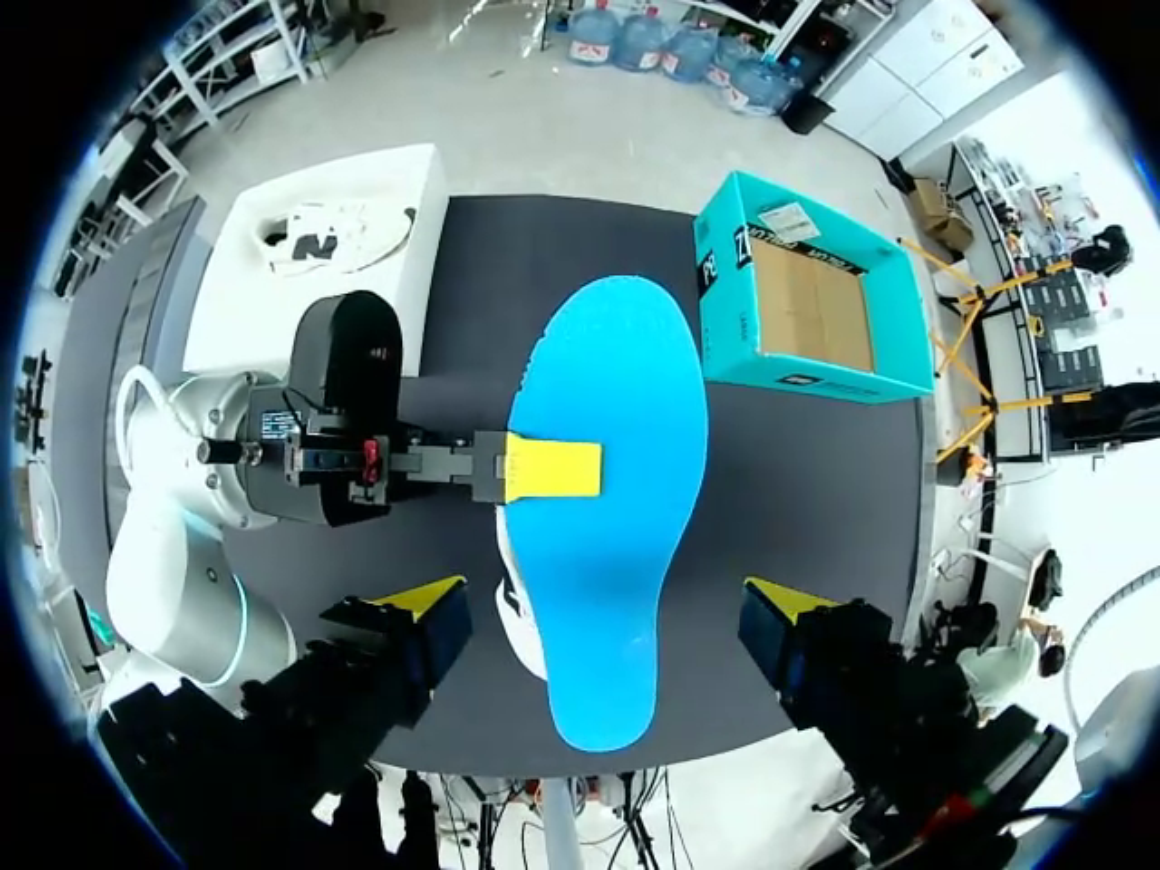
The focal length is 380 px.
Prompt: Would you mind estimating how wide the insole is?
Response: 3.2 in

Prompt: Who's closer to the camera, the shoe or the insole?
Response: The insole

